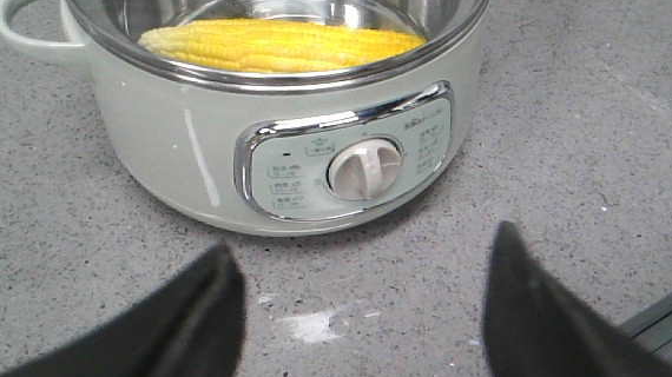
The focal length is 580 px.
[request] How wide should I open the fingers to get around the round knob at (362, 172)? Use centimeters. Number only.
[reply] 3.9
